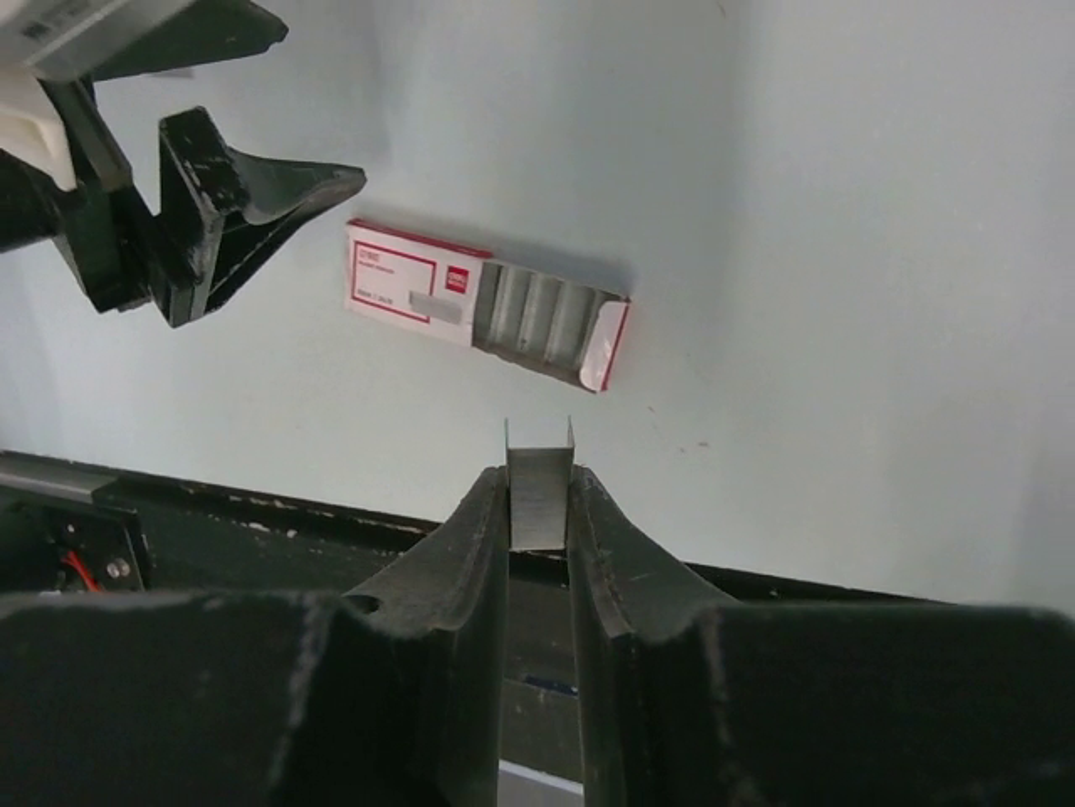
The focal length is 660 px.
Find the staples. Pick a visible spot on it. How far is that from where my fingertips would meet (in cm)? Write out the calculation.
Where the fingertips would meet: pixel (540, 482), depth ≈ 14.9 cm
Staples: pixel (541, 471), depth ≈ 14.3 cm
Ahead = object depth − fingertip depth = 14.3 − 14.9 = -0.6 cm
Right of the fingertips ≈ 0.0 cm
Down from the fingertips ≈ -0.3 cm
Total distance = √(ahead² + right² + down²) = √((-0.6)² + 0.0² + (-0.3)²) = 0.7 cm
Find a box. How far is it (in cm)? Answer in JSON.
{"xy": [484, 303], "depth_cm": 27.3}
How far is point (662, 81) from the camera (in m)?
0.225
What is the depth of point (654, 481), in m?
0.277
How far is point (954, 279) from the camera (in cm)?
21.0
